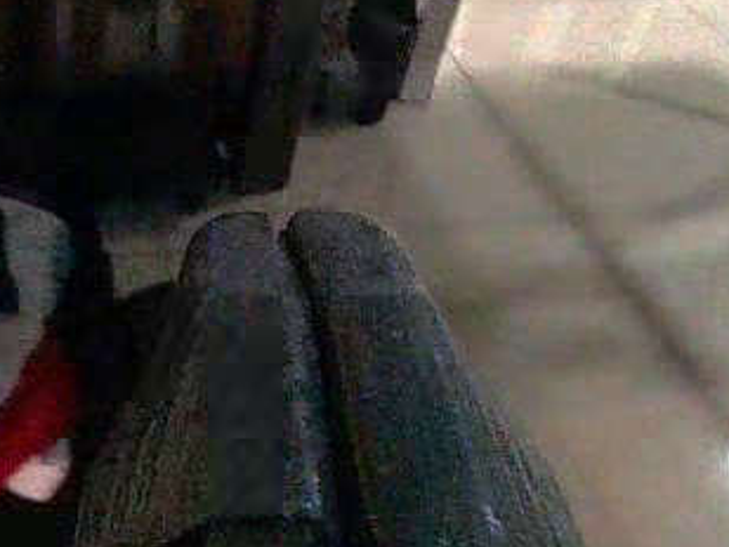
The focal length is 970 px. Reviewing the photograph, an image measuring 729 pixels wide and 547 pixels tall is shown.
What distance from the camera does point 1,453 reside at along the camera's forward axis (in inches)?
24.90

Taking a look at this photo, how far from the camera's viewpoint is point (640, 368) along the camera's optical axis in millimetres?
1076

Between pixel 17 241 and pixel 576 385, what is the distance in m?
0.596

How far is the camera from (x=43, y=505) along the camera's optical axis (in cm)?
63.3

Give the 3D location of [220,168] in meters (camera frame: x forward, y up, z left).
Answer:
(1.121, 0.123, 0.169)

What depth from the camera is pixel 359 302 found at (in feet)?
0.249

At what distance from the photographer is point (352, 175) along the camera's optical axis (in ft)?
3.919

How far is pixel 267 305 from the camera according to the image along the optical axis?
73 millimetres

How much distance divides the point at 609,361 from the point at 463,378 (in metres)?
1.031

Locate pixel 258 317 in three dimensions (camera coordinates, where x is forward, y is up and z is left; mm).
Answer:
(72, -3, 8)

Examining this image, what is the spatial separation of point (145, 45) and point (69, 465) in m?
0.575

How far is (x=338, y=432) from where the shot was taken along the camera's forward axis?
0.065 meters

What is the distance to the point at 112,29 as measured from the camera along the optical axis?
104.2 centimetres

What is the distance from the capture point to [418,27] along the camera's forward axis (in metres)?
1.245

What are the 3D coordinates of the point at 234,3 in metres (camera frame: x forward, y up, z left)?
(1.061, 0.306, 0.145)
